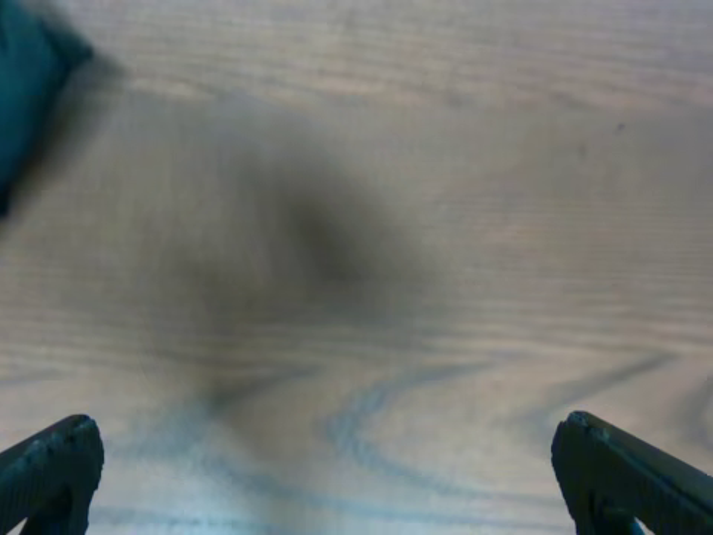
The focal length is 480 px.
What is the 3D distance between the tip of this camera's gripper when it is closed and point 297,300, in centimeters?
19.2

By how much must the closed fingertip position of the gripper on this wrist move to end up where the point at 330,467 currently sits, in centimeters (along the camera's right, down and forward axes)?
(-0.8, 7.3, 16.2)

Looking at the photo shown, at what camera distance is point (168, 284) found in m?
0.277

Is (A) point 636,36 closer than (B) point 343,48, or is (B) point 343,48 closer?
(B) point 343,48

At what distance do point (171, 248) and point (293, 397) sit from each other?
11.4cm

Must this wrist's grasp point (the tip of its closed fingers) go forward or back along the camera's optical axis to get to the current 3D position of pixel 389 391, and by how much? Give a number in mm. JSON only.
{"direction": "forward", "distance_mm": 179}

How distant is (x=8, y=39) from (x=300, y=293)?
0.192 meters

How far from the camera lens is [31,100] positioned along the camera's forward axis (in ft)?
0.762

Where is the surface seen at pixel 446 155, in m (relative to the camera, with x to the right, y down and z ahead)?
(0.060, -0.076, 0.330)

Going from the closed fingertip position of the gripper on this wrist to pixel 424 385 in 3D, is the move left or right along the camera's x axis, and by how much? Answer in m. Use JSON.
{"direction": "right", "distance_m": 0.044}

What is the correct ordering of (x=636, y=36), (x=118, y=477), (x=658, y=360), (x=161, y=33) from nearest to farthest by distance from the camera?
(x=118, y=477) < (x=658, y=360) < (x=161, y=33) < (x=636, y=36)

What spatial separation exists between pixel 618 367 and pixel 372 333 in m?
0.151

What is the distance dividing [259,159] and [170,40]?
115 millimetres

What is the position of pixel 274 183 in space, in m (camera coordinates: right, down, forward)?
(-0.053, -0.054, 0.307)

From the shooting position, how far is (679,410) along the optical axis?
29.3cm

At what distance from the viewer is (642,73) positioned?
37.7 cm

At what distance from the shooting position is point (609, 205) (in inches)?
13.13

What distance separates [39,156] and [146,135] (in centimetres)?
6.7

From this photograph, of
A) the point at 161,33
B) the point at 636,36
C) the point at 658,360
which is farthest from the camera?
the point at 636,36

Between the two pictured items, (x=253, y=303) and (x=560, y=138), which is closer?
(x=253, y=303)

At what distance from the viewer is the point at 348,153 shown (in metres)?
0.321

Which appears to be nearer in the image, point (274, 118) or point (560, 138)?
point (274, 118)

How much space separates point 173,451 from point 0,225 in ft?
0.559

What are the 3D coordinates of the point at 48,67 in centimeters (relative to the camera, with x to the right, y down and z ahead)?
(-15.5, -10.0, 23.2)

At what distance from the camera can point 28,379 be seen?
25.0cm

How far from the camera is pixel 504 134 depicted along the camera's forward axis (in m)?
0.342

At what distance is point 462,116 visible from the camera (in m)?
0.343
